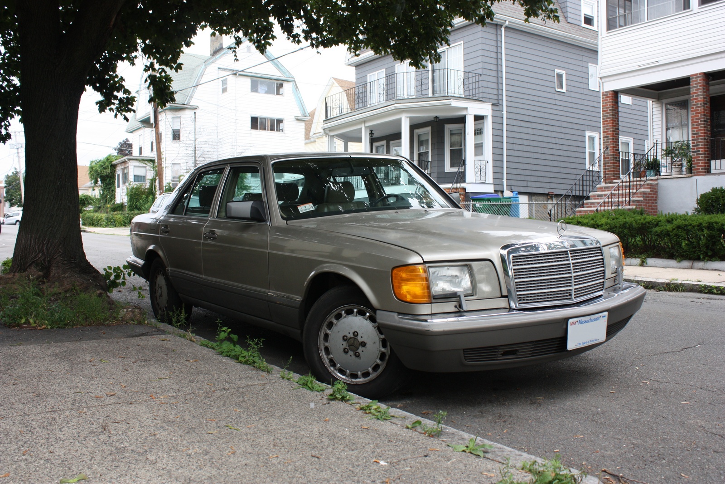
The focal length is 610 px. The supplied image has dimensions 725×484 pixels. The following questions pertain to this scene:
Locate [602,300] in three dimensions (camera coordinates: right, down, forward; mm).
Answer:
(1556, 379, 3926)

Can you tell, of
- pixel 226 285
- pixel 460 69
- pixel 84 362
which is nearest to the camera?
pixel 84 362

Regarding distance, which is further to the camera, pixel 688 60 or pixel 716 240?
pixel 688 60

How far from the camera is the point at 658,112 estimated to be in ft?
60.3

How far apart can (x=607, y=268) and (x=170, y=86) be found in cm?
945

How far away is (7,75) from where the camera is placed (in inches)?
413

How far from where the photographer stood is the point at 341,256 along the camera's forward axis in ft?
12.7

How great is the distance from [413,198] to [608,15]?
48.2ft

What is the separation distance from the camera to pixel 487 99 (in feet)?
71.3

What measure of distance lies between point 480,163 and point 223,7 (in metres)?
14.4

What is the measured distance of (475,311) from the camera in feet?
11.3

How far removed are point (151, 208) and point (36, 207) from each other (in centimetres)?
144

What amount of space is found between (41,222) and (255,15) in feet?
16.9

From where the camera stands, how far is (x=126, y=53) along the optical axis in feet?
34.8

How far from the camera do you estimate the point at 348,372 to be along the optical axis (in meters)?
3.82

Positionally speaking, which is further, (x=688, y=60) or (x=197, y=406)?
(x=688, y=60)

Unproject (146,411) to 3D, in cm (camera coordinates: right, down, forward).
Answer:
(-114, 90, 320)

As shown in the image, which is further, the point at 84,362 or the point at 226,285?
the point at 226,285

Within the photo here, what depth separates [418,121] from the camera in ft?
76.9

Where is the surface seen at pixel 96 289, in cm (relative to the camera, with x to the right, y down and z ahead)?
(-277, 50, 630)

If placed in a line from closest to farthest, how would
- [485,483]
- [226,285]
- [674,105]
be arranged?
[485,483], [226,285], [674,105]

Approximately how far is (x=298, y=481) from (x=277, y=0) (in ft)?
29.8

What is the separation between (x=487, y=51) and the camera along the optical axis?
21.8 meters
